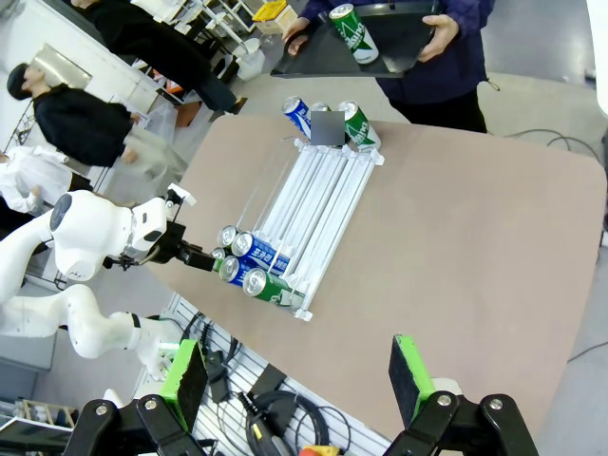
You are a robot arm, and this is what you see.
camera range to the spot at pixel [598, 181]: 0.45 meters.
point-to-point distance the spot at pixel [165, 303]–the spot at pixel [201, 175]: 1.64 meters.
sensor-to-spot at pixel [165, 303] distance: 2.40 meters.
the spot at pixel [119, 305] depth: 2.80 meters.
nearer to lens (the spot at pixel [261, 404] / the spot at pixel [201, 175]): The spot at pixel [261, 404].
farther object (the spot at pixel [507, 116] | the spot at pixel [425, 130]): The spot at pixel [507, 116].
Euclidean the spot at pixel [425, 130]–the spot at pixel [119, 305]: 3.00 meters.
